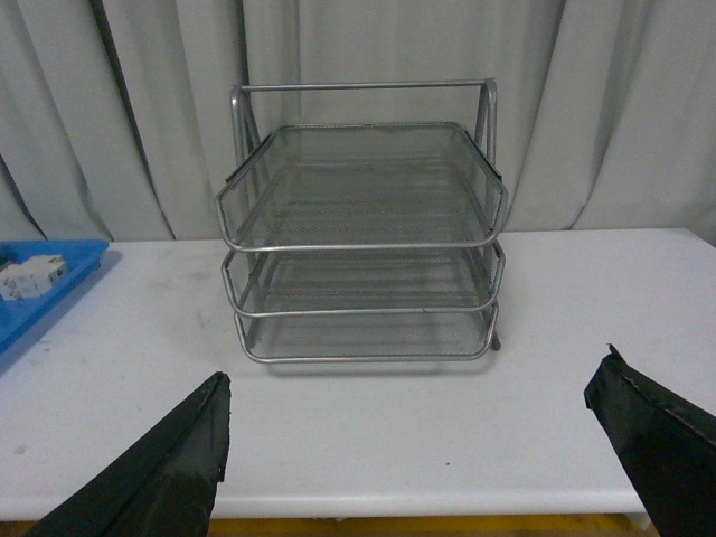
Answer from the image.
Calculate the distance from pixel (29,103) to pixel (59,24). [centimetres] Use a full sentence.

The direct distance between pixel (29,103) and pixel (59,24) works out to 12.7 cm.

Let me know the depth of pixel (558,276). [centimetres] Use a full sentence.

The depth of pixel (558,276) is 62.4 cm.

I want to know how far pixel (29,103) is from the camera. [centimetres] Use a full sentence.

Pixel (29,103) sits 61.9 cm from the camera.

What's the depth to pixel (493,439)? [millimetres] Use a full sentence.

Relative to the camera, pixel (493,439) sits at a depth of 399 mm.

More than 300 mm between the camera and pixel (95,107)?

yes

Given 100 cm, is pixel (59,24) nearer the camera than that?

yes

